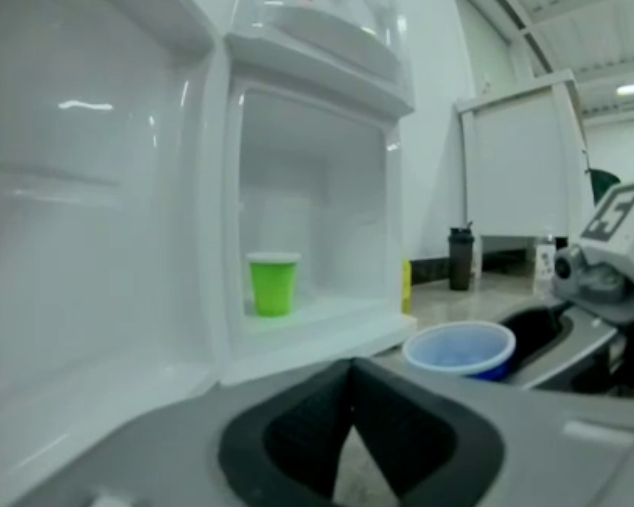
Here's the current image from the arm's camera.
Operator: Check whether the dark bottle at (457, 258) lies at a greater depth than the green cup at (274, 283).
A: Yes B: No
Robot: A
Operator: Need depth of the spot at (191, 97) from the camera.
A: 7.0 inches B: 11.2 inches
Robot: A
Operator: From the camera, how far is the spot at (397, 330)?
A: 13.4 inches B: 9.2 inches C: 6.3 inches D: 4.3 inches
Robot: A
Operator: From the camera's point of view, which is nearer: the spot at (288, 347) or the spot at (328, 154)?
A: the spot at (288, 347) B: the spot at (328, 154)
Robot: A
